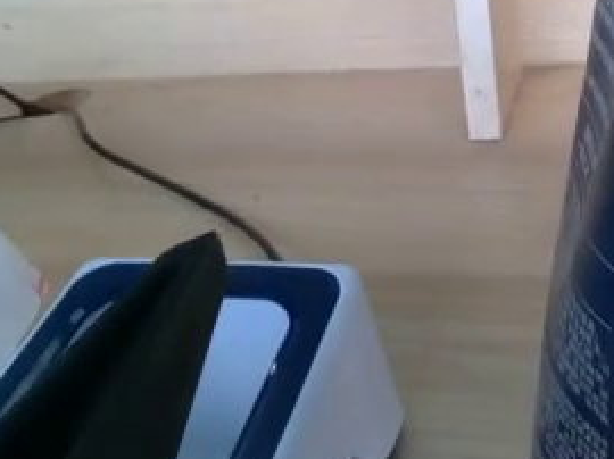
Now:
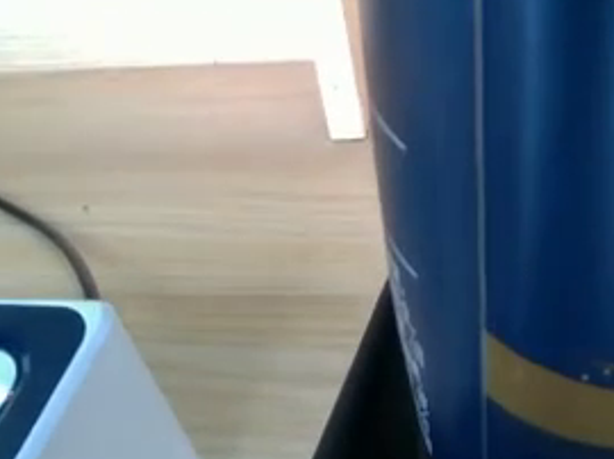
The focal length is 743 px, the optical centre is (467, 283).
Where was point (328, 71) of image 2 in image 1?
[472, 77]
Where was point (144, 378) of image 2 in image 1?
[372, 331]
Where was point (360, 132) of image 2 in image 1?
[498, 132]
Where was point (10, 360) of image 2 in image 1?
[283, 310]
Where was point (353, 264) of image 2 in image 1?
[498, 251]
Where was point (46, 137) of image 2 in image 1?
[212, 135]
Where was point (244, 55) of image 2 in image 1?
[382, 62]
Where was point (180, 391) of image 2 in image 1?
hidden
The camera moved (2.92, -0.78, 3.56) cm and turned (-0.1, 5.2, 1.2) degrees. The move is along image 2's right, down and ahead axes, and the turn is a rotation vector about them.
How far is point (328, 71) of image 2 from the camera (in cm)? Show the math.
Match in image 1: (472, 77)
Lens distortion: small
Corrected for the turn = (472, 77) rotated by (0.1, -5.2, -1.2) degrees = (400, 75)
Parallax in x = 400 - 328 = 72 px
Pixels from centre = 400 - 467 = -67 px
Depth = (focal length · move right - pixels from centre · move ahead) / parallax = (743 · 2.92 - (-67) · 3.56) / 72 = (2169.56 - (-238.52)) / 72 = 2408.08 / 72 = 33.4 cm
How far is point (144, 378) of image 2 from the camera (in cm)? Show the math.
Match in image 1: (372, 331)
Lens distortion: small
Corrected for the turn = (372, 331) rotated by (0.1, -5.2, -1.2) degrees = (304, 333)
Parallax in x = 304 - 144 = 160 px
Pixels from centre = 304 - 467 = -163 px
Depth = (focal length · move right - pixels from centre · move ahead) / parallax = (743 · 2.92 - (-163) · 3.56) / 160 = (2169.56 - (-580.28)) / 160 = 2749.84 / 160 = 17.2 cm
